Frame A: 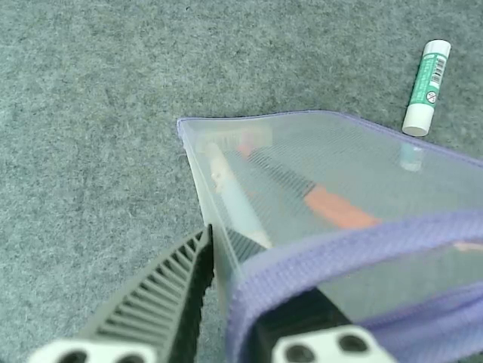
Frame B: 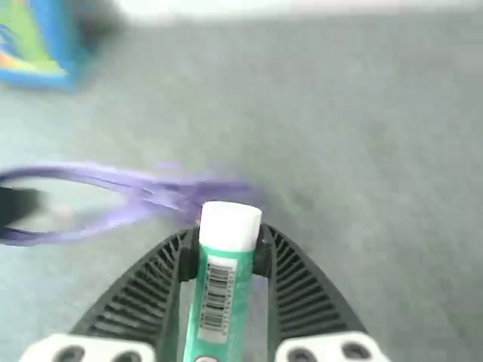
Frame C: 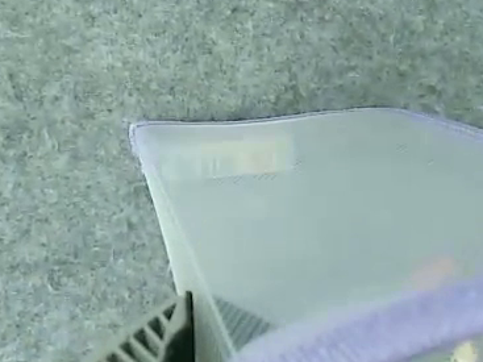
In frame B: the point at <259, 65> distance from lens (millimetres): 490
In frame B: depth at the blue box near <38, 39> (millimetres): 509
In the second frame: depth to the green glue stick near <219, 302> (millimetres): 113
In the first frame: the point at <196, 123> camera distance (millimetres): 276
